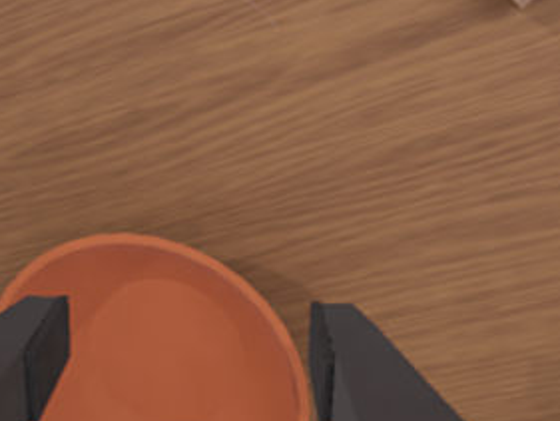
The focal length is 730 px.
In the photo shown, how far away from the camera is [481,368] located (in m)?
0.246

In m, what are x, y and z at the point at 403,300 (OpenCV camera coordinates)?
(0.040, 0.030, 0.244)

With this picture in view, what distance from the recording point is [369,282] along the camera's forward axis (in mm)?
243

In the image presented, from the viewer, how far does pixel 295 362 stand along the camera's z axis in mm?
221

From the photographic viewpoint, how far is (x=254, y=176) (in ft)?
0.783

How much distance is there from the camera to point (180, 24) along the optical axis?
0.228 meters

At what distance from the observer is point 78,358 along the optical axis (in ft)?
0.862

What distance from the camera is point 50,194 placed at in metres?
0.252

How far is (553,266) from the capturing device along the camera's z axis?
0.763 feet

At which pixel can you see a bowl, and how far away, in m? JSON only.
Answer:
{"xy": [164, 390], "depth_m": 0.264}
